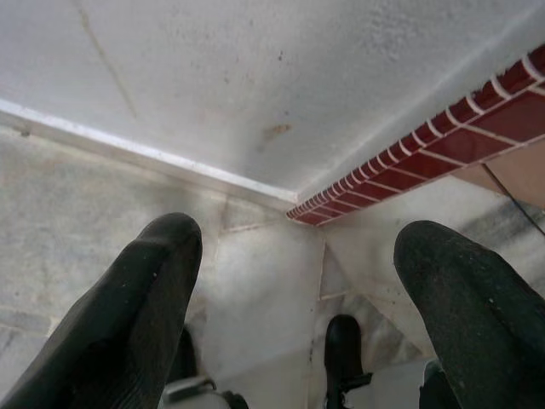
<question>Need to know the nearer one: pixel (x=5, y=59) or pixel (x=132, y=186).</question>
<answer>Pixel (x=5, y=59), I think.</answer>
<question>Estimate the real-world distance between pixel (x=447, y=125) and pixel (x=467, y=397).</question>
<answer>My estimate is 22.1 cm.</answer>
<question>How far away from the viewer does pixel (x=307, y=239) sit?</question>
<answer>I'd say 69.2 cm.</answer>
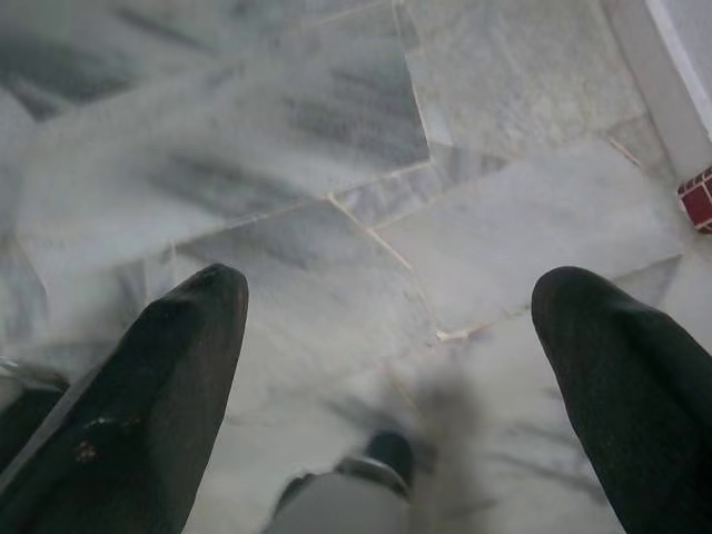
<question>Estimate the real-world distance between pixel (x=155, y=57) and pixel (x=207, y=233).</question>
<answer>My estimate is 40.8 cm.</answer>
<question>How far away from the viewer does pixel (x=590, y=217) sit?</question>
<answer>I'd say 64.5 cm.</answer>
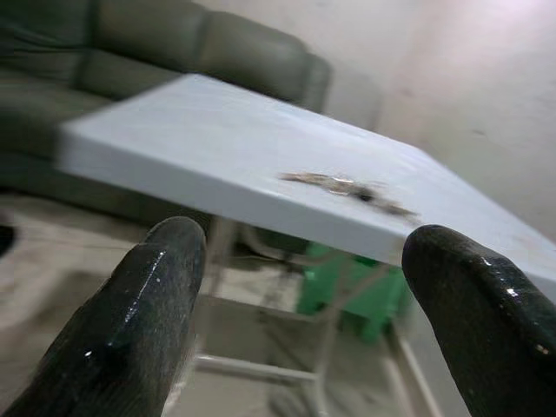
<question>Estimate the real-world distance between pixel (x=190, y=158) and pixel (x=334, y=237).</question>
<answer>My estimate is 19.0 cm.</answer>
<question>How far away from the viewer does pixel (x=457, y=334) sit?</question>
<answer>I'd say 7.8 cm.</answer>
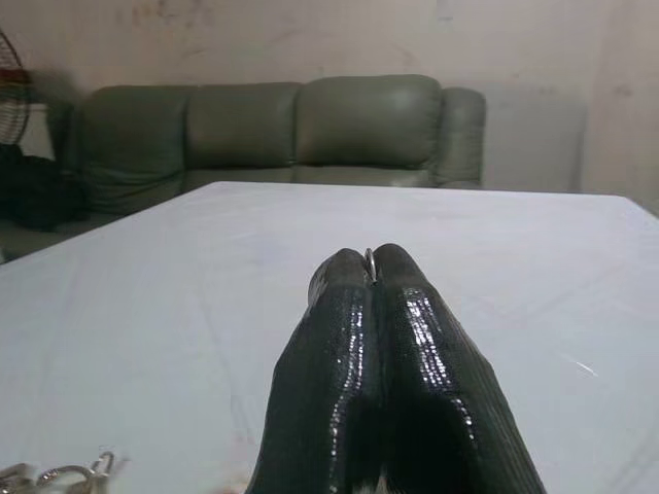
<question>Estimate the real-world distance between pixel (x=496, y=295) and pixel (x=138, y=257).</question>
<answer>My estimate is 38.5 cm.</answer>
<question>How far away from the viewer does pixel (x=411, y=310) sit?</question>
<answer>I'd say 6.9 cm.</answer>
